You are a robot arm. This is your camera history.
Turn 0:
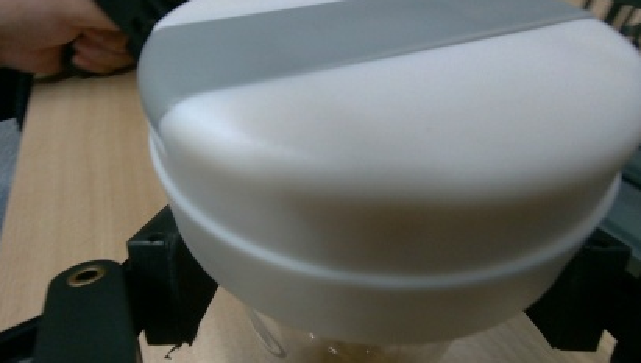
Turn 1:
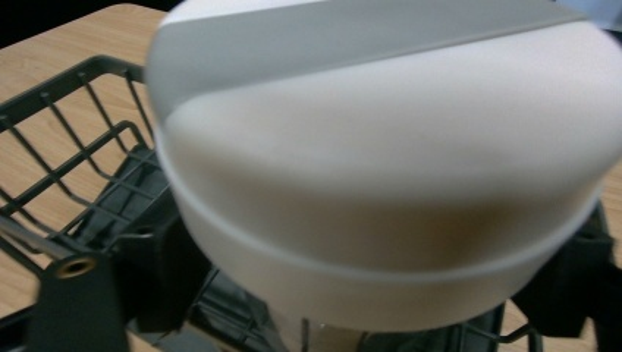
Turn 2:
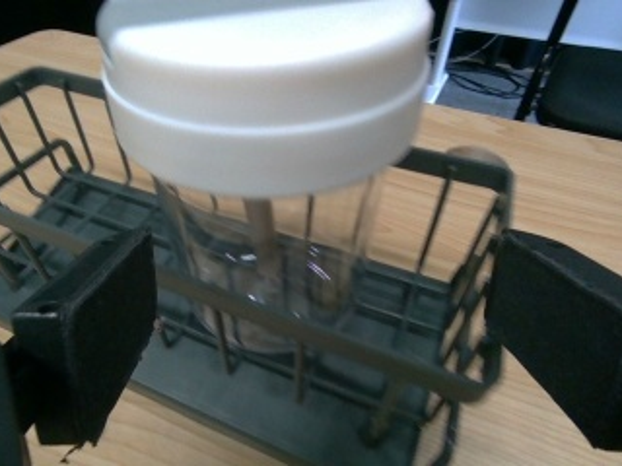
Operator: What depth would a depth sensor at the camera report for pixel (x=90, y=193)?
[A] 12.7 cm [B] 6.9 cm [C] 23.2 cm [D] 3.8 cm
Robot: C
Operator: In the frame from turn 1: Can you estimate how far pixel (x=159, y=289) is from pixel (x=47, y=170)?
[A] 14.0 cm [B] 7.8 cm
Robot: A
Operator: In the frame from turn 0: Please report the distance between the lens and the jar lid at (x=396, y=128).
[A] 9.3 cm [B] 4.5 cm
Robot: B
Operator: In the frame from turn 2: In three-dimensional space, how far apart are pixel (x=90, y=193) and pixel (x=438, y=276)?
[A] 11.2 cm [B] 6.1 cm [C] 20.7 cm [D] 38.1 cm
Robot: C
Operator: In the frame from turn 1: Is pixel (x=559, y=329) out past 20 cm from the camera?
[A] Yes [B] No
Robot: B
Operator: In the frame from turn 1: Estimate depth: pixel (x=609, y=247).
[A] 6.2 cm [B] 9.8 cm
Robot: A
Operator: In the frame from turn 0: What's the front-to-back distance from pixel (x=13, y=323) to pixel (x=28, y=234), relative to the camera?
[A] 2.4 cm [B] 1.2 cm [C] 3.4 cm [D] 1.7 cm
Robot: C
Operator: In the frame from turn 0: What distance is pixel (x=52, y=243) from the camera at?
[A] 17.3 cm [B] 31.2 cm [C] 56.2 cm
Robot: A
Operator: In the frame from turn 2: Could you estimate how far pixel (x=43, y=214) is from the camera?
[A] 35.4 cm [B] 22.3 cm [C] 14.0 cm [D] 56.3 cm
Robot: B
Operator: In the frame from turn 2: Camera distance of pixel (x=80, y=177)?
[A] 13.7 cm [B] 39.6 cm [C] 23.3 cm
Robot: C
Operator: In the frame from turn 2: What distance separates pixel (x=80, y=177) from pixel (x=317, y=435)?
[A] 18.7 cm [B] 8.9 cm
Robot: A
